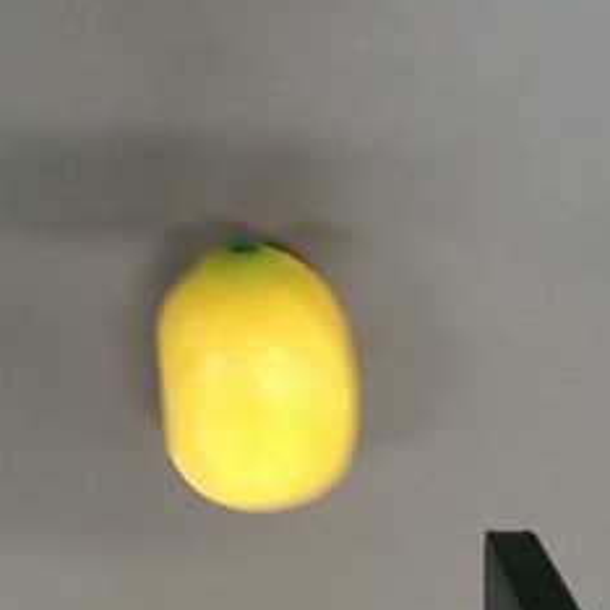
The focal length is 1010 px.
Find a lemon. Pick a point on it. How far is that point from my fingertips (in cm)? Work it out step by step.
Where the fingertips would meet: pixel (187, 551), depth ≈ 16.4 cm
Lemon: pixel (254, 376), depth ≈ 29.7 cm
Forward = object depth - fingertip depth = 29.7 - 16.4 = 13.3 cm
Right of the fingertips ≈ 1.1 cm
Down from the fingertips ≈ -0.3 cm
Total distance = √(forward² + right² + down²) = √(13.3² + 1.1² + (-0.3)²) = 13.3 cm
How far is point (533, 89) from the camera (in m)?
0.32
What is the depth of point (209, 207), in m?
0.34
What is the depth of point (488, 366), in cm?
35.4
